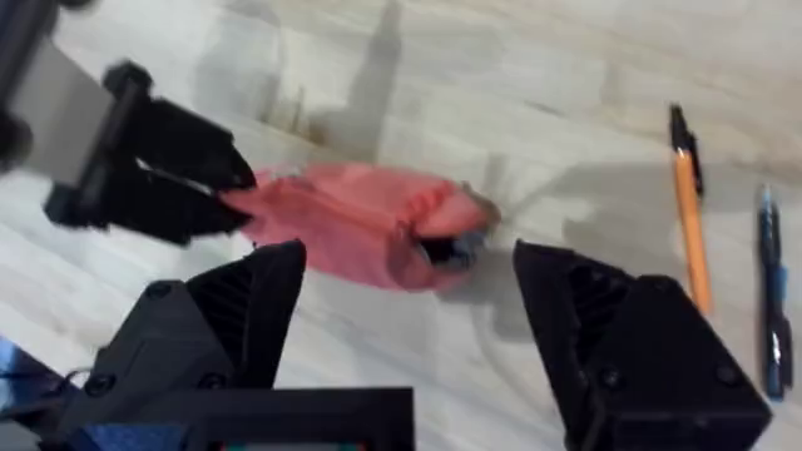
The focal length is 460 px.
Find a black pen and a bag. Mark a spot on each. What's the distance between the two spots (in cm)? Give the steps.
Black pen: at (778, 348), depth ≈ 30.7 cm
Bag: at (391, 226), depth ≈ 31.0 cm
Gap in the image plane ≈ 27.3 cm
Depth gap = 31.0 − 30.7 = 0.3 cm
Total distance = √(gap in the image plane² + depth gap²) = √(27.3² + 0.3²) = 27.3 cm
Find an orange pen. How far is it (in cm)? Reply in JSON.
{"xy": [686, 173], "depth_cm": 31.9}
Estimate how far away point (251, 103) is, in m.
0.44
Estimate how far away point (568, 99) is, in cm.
34.9
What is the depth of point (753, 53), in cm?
31.0
